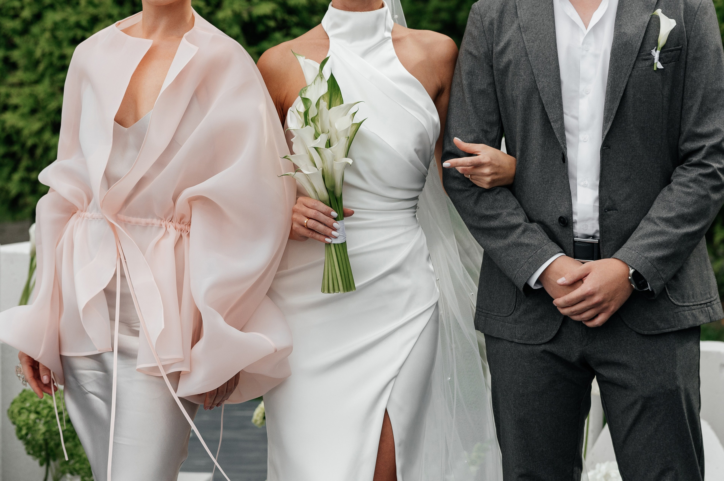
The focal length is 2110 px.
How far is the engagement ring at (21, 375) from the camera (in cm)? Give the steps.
Edges: (16, 365), (24, 387)
True span ≈ 4.6 cm
Apparent span = sqrt((24 - 16)^2 + (387 - 365)^2) = 23 px
Depth = focal length * true span / apparent span = 2110 * 4.6 / 23 = 422.0 cm
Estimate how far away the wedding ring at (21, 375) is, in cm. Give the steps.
Edges: (16, 365), (24, 386)
True span ≈ 4.6 cm
Apparent span = sqrt((24 - 16)^2 + (386 - 365)^2) = 22 px
Depth = focal length * true span / apparent span = 2110 * 4.6 / 22 = 441.2 cm
